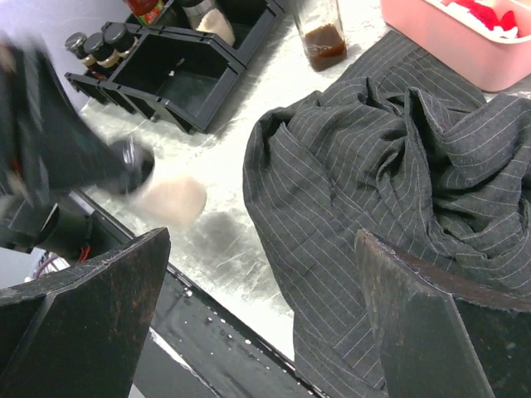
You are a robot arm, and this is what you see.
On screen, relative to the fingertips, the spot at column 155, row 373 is lower.
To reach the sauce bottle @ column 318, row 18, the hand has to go right.
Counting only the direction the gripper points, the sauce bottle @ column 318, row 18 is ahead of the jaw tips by 353mm.
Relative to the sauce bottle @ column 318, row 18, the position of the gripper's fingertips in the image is lower.
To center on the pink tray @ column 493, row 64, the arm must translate right.
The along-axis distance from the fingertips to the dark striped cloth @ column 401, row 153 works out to 160mm.
